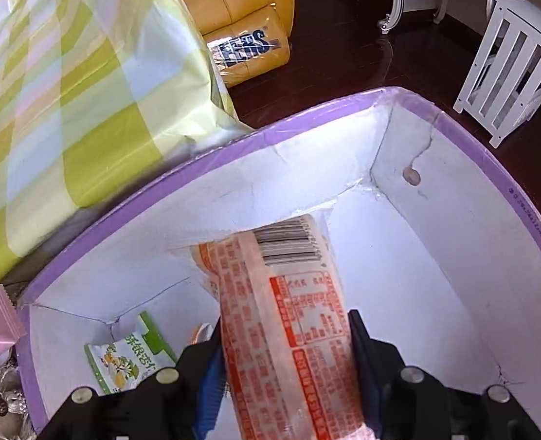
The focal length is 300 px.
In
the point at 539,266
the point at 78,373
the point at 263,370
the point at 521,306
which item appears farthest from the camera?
the point at 78,373

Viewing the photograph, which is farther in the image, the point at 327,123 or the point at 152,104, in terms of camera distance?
the point at 327,123

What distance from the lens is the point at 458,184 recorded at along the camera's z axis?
179 millimetres

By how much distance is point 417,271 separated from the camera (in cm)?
23.4

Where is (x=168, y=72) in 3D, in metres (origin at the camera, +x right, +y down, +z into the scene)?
(-0.064, -0.092, 0.162)

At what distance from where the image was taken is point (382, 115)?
191 millimetres

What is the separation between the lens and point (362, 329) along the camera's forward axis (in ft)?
0.31

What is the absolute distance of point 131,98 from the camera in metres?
0.16

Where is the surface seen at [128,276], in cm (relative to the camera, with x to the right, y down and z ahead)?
(-10.8, 4.1, 20.6)

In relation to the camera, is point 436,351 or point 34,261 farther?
point 436,351

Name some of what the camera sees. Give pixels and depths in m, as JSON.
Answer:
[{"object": "yellow armchair", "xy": [239, 3], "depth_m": 0.747}, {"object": "white stool", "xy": [516, 61], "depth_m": 0.557}, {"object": "orange-printed snack packet", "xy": [293, 329], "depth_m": 0.092}, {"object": "box", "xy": [439, 265], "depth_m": 0.232}]

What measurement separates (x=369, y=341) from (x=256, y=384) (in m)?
0.04

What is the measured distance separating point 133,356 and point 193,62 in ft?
0.70

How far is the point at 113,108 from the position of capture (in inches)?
6.34

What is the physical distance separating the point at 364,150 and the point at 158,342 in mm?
231

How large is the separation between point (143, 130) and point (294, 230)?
10.1cm

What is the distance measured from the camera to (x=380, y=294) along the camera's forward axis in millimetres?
230

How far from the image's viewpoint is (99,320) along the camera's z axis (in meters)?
0.23
